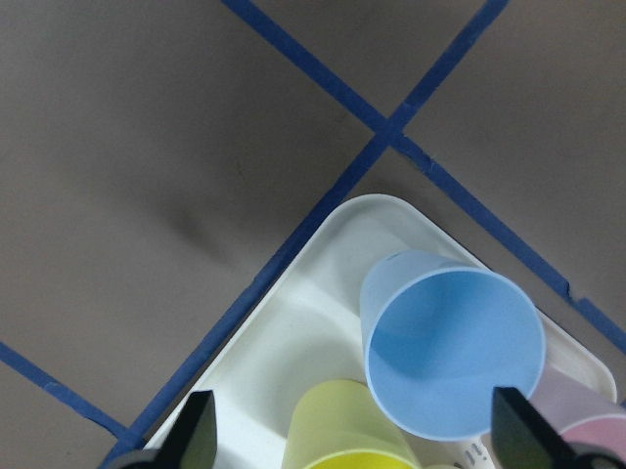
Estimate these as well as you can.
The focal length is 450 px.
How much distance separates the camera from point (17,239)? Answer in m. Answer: 0.255
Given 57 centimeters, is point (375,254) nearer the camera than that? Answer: Yes.
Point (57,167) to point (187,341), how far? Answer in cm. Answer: 12.2
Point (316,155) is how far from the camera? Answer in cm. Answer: 25.7
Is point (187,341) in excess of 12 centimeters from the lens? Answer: Yes.
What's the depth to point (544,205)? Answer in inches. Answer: 10.7
